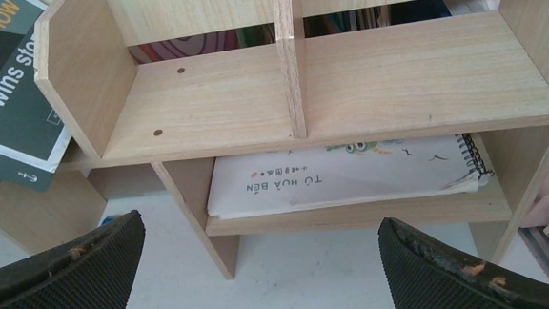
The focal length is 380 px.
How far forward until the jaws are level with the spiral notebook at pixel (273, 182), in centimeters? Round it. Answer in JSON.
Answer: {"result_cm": 19}
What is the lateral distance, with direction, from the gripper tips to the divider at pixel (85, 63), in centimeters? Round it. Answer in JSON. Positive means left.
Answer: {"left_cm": 16}
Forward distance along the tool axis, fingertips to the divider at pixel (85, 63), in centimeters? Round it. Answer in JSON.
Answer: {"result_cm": 20}
